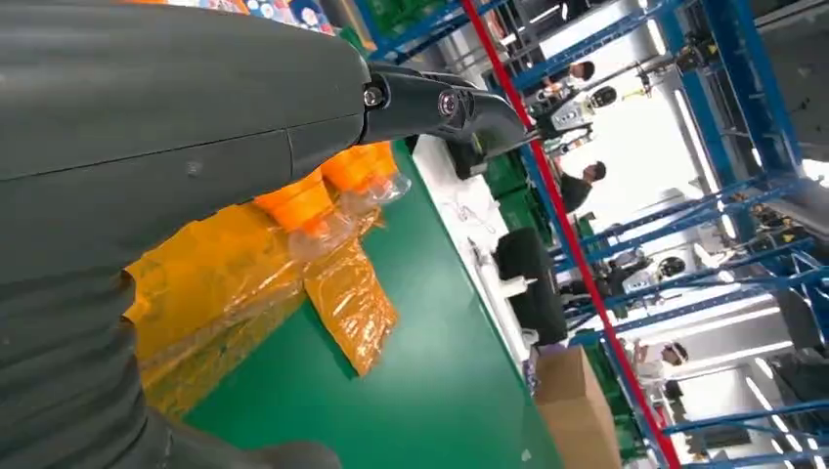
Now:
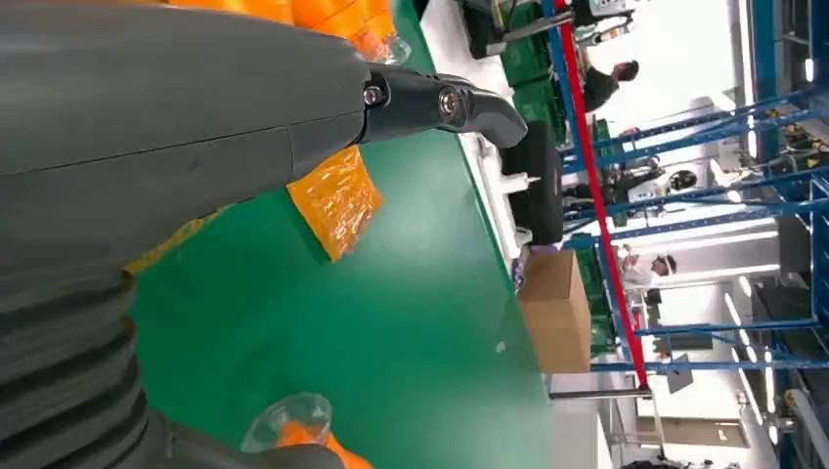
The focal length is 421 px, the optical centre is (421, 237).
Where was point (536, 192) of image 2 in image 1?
[534, 293]
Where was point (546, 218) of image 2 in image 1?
[549, 317]
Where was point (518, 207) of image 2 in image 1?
[520, 309]
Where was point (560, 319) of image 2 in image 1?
[581, 419]
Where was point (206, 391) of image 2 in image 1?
out of view
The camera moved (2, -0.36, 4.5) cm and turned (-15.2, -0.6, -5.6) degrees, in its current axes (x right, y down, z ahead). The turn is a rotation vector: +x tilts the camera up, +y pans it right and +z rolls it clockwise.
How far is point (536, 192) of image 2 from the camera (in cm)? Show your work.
In image 1: (534, 293)
Lens distortion: small
Corrected for the turn = (534, 293) rotated by (15.2, 0.6, 5.6) degrees = (538, 192)
Parallax in x = 538 - 536 = 2 px, too small to triangulate
Depth: about 89.2 cm
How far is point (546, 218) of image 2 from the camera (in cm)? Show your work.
In image 1: (549, 317)
Lens distortion: small
Corrected for the turn = (549, 317) rotated by (15.2, 0.6, 5.6) degrees = (549, 217)
Parallax in x = 549 - 546 = 3 px, too small to triangulate
Depth: about 91.4 cm
